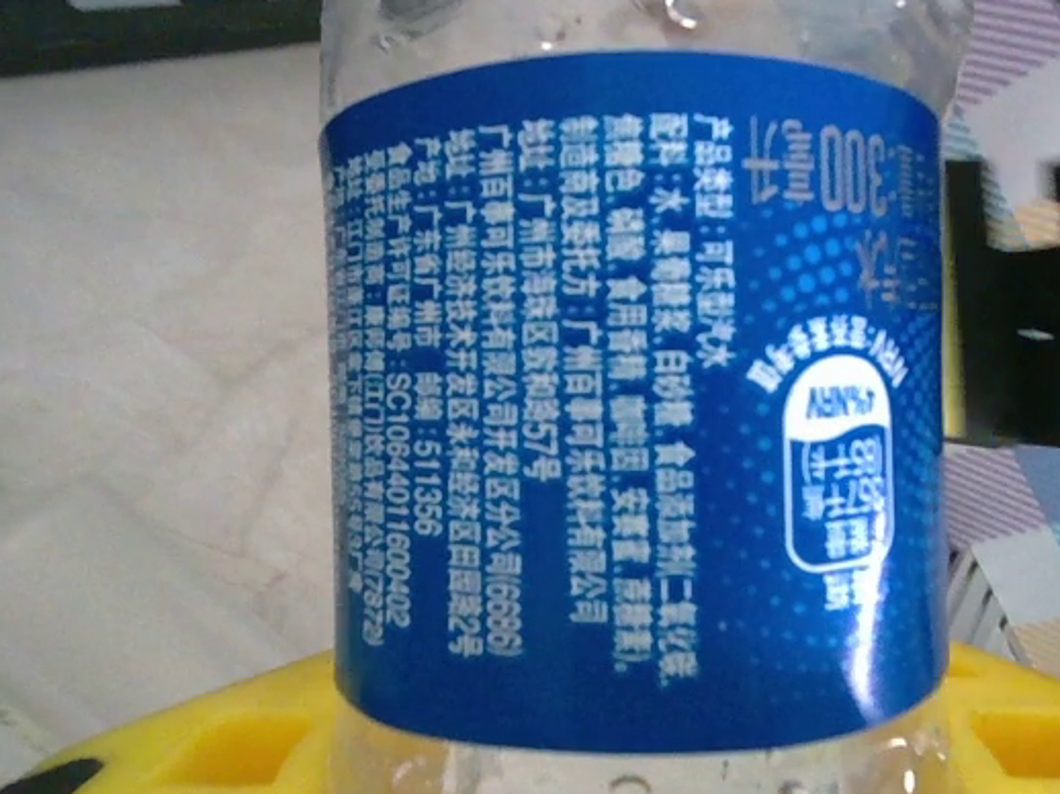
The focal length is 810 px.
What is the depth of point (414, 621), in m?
0.06
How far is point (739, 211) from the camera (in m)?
0.06
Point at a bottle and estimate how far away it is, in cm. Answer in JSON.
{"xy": [635, 109], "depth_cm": 6.0}
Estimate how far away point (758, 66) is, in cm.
6.2
